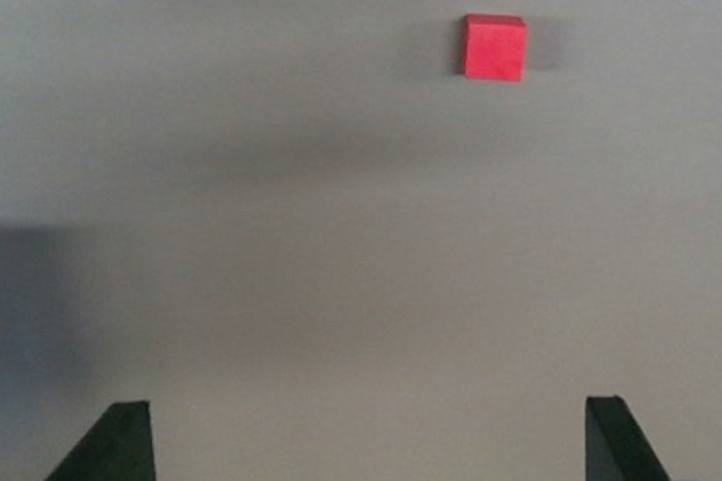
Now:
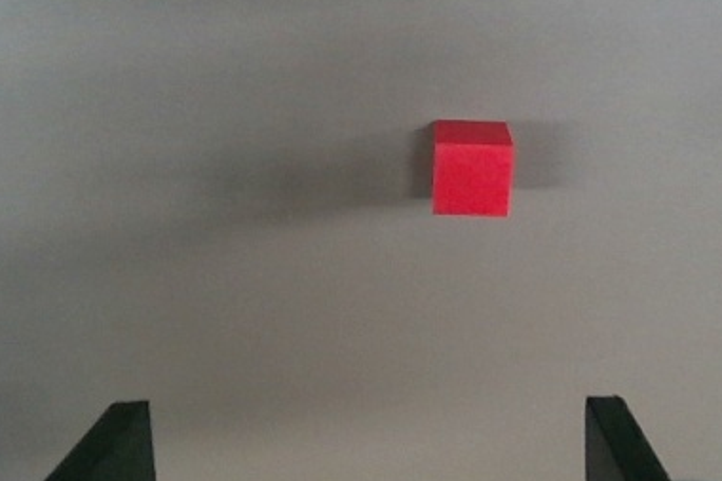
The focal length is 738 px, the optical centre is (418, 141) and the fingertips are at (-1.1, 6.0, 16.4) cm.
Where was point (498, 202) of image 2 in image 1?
[515, 67]
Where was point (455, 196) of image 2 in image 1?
[481, 62]
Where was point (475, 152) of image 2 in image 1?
[495, 29]
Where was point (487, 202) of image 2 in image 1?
[506, 67]
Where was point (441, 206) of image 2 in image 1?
[471, 71]
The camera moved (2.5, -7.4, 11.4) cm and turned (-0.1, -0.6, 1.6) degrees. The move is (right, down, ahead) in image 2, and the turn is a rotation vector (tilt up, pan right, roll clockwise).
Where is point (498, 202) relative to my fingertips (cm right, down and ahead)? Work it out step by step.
Match in image 1: (515, 67)
Lens distortion: small
Corrected for the turn = (515, 67) rotated by (0.1, 0.6, -1.6) degrees = (521, 63)
Disparity in y = 63 - 202 = -139 px
Pixels from centre = 63 - 141 = -78 px
Depth = (focal length * move down - pixels from centre * move ahead) / disparity = (738 * (-7.4) - (-78) * 11.4) / (-139) = (-5461.2 - (-889.2)) / (-139) = -4572 / (-139) = 32.9 cm
Right of the camera = (x - centre x) * depth / focal length = (498 - 418) * 32.9 / 738 = 3.6 cm
Down from the camera = (y - centre y) * depth / focal length = (202 - 141) * 32.9 / 738 = 2.7 cm
From the fingertips = (right, down, depth) - fingertips = (3.6, 2.7, 32.9) - (-1.1, 6.0, 16.4) = (4.7, -3.3, 16.5) cm
Between the fingers? no
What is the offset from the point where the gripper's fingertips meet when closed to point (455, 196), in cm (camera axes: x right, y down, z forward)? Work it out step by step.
Match in image 1: (481, 62)
Lens distortion: small
Corrected for the turn = (481, 62) rotated by (0.1, 0.6, -1.6) degrees = (487, 59)
Disparity in y = 59 - 196 = -137 px
Pixels from centre = 59 - 141 = -82 px
Depth = (focal length * move down - pixels from centre * move ahead) / disparity = (738 * (-7.4) - (-82) * 11.4) / (-137) = (-5461.2 - (-934.8)) / (-137) = -4526.4 / (-137) = 33.0 cm
Right of the camera = (x - centre x) * depth / focal length = (455 - 418) * 33.0 / 738 = 1.7 cm
Down from the camera = (y - centre y) * depth / focal length = (196 - 141) * 33.0 / 738 = 2.5 cm
From the fingertips = (right, down, depth) - fingertips = (1.7, 2.5, 33.0) - (-1.1, 6.0, 16.4) = (2.8, -3.5, 16.6) cm
Between the fingers? no
